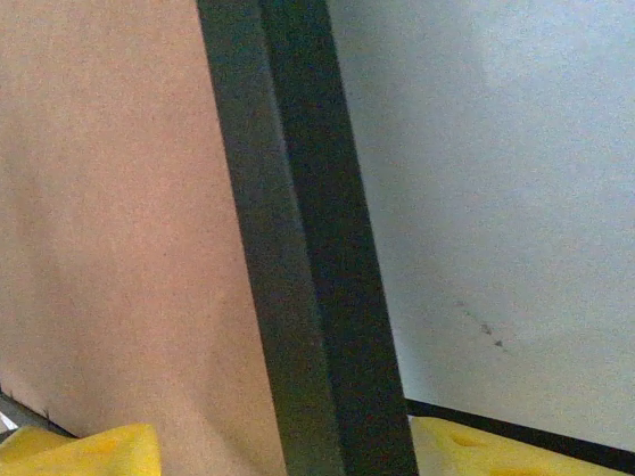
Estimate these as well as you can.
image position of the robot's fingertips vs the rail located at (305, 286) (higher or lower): lower
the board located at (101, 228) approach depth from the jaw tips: 10.1 centimetres
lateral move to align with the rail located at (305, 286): 0.4 centimetres right
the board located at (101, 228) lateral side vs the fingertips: left
